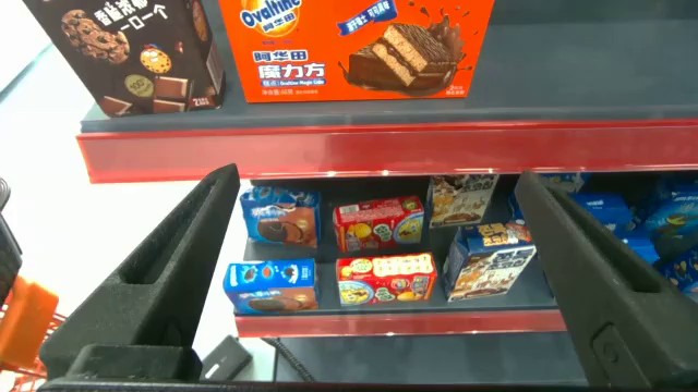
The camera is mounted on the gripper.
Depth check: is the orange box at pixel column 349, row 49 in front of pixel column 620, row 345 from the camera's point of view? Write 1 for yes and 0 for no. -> 0
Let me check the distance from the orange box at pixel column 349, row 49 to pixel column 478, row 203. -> 39.7 cm
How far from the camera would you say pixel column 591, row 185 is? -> 56.9 cm
